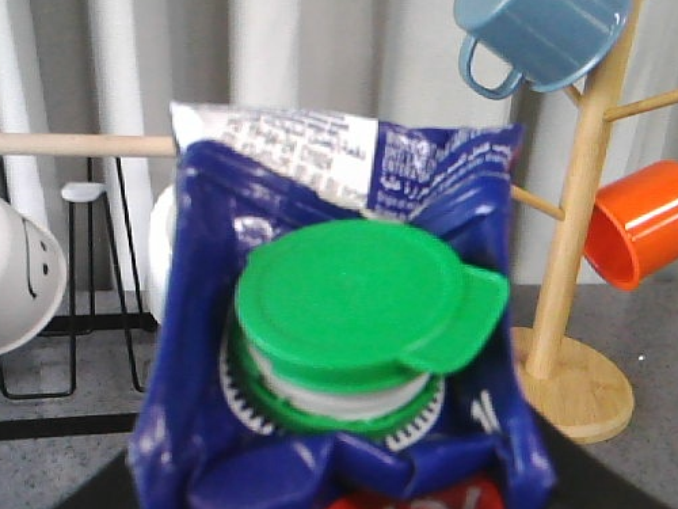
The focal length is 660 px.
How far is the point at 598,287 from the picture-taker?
62.2 cm

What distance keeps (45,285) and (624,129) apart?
46.3cm

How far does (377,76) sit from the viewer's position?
556 millimetres

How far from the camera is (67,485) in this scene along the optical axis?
1.274 feet

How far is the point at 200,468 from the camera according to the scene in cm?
7.4

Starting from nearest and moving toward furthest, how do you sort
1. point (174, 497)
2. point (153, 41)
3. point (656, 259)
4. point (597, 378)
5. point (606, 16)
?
1. point (174, 497)
2. point (606, 16)
3. point (656, 259)
4. point (597, 378)
5. point (153, 41)

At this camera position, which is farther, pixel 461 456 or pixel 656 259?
pixel 656 259

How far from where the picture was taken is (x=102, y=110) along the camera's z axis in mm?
534

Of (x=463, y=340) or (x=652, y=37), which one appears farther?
(x=652, y=37)

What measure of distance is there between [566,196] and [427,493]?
1.183 ft

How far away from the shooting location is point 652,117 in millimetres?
556

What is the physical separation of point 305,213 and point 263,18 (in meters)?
0.45

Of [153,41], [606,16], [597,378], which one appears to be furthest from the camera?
[153,41]

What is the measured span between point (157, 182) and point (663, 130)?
420 millimetres

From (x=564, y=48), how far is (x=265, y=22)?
0.24m

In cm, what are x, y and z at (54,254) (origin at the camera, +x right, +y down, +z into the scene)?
(-16.7, 0.0, 39.9)

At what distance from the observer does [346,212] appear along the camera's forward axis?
0.10 metres

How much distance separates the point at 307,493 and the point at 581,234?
37.5cm

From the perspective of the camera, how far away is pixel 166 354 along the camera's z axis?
77 millimetres

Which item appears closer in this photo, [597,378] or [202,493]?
[202,493]

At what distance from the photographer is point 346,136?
9.9 centimetres

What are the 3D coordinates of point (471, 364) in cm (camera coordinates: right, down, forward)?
(1.7, 1.4, 8.6)

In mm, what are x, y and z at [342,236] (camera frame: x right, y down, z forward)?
(0, -2, 87)
